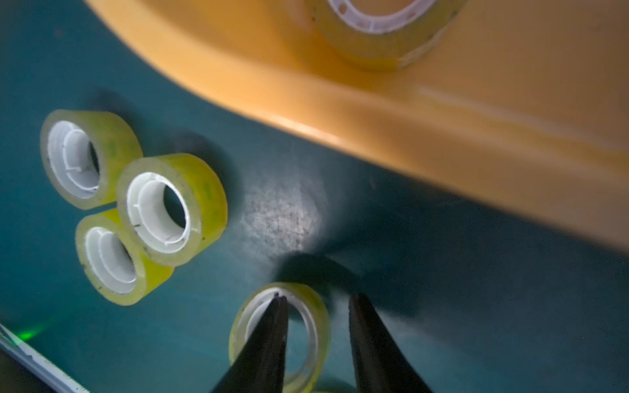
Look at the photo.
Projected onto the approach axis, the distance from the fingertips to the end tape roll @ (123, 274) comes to twenty-six millimetres.
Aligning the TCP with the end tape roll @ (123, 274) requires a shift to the left.
